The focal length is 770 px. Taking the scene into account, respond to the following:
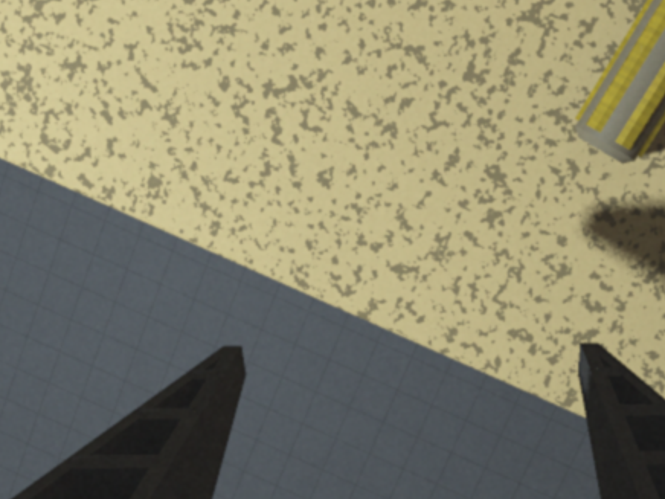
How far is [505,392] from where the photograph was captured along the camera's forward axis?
100.6 cm

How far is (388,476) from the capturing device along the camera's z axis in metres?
1.067

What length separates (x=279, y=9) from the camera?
0.954 ft

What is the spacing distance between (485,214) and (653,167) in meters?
0.064

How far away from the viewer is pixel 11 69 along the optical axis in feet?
1.052

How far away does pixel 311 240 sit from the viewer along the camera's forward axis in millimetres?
304

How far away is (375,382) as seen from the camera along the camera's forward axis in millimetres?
1046

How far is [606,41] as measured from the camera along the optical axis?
264 mm

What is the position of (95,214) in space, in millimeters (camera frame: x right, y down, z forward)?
(-315, -48, 1098)

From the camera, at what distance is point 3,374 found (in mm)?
1176

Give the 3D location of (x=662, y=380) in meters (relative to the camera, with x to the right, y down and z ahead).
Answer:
(0.125, 0.050, 0.281)

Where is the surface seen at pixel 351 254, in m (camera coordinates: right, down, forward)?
(0.008, 0.002, 0.301)

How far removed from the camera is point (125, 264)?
110.1 centimetres
